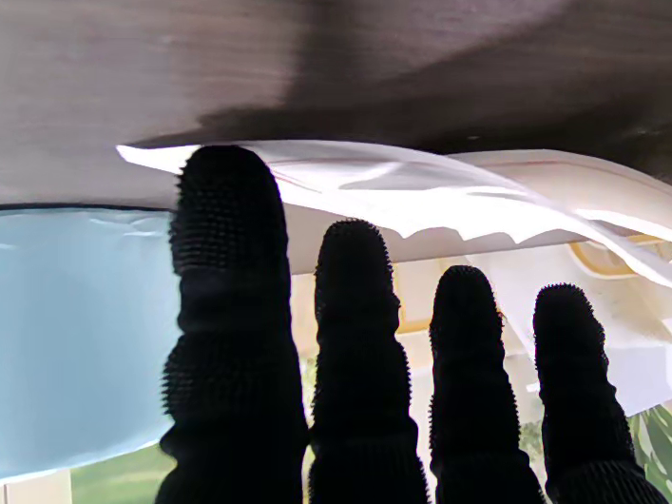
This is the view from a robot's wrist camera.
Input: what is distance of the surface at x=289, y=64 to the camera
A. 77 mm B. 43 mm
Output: A
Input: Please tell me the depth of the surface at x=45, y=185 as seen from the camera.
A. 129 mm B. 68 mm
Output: A
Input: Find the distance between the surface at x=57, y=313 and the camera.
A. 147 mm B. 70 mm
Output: A
